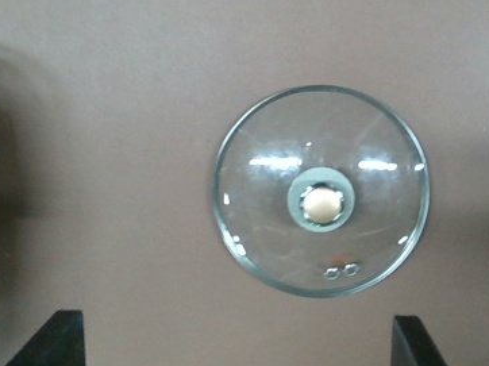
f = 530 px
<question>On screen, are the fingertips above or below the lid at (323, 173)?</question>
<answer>below</answer>
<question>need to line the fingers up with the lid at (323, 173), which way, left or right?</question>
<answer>right</answer>
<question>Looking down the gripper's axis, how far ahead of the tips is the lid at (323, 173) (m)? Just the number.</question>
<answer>0.39</answer>
